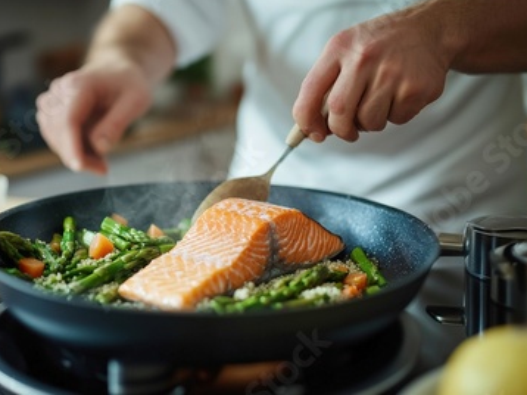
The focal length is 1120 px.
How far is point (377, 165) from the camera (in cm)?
119.1
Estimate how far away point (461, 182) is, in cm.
117.2
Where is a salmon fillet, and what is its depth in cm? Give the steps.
Pixel: (230, 252)
Opposite edges: (118, 291), (318, 223)
Size in pixels = √((318 - 118)² + (291 - 223)²) = 211 px
Actual size ≈ 15.6 cm
Distance = focal length · actual size / size in pixels = 1120 · 15.6 / 211 = 82.8 cm
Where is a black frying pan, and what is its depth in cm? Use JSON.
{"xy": [208, 329], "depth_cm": 66.5}
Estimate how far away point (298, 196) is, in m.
0.96
